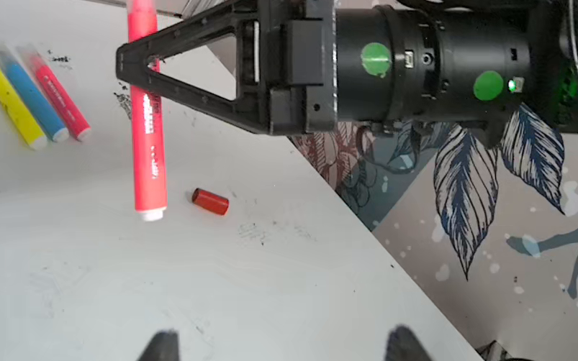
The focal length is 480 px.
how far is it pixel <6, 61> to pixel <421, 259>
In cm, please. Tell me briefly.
Going straight from pixel <6, 61> to pixel <421, 259> covers 62.4 centimeters.
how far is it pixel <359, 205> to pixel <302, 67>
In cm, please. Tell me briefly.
Going straight from pixel <359, 205> to pixel <302, 67> covers 64.1 centimeters.
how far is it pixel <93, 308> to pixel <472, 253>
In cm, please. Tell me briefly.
Going straight from pixel <93, 308> to pixel <472, 253> covers 55.4 centimeters.
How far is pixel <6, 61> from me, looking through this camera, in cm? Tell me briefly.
The distance between the lens and pixel <6, 61> is 48.8 centimeters.
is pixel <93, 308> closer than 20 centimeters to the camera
no
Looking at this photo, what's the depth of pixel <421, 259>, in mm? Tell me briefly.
The distance between the lens and pixel <421, 259> is 793 millimeters.
